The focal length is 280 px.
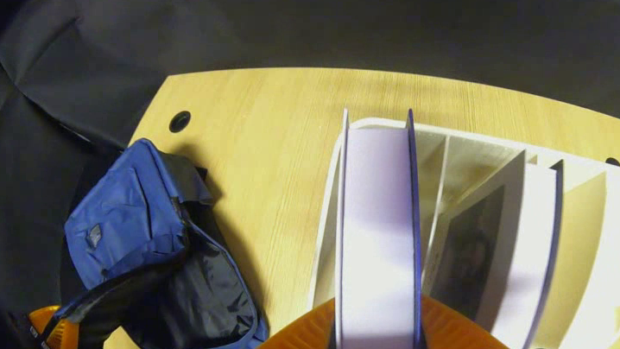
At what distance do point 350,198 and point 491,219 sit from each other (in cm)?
11.0

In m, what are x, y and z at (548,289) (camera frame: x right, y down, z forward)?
(0.124, 0.072, 0.094)

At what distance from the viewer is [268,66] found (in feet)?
1.637

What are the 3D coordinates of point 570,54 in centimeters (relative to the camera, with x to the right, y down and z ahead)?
(33.2, -19.3, 20.9)

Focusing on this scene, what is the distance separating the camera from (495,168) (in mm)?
206

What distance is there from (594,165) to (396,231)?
0.206 metres

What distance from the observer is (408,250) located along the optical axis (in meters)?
0.109

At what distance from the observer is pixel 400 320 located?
9.6 cm

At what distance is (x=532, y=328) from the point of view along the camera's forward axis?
3.49 inches

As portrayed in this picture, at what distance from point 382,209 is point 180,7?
1.425 ft

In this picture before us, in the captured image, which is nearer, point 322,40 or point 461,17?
point 461,17

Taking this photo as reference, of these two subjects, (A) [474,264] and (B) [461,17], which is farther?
(B) [461,17]

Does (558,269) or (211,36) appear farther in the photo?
(211,36)

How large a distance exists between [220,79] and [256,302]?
47.8 centimetres

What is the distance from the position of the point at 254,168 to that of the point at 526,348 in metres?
0.421

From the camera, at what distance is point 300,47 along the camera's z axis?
415 mm

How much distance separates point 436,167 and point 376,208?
0.124m

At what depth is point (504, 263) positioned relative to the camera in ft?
0.380

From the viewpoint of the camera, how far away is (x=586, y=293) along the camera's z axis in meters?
0.128

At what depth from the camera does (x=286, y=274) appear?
363mm

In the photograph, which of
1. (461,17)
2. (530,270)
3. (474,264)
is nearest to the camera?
(530,270)

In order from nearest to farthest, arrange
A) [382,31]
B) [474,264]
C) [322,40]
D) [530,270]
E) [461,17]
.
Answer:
[530,270] < [474,264] < [461,17] < [382,31] < [322,40]

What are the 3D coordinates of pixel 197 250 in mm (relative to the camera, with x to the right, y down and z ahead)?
(-166, 118, 360)
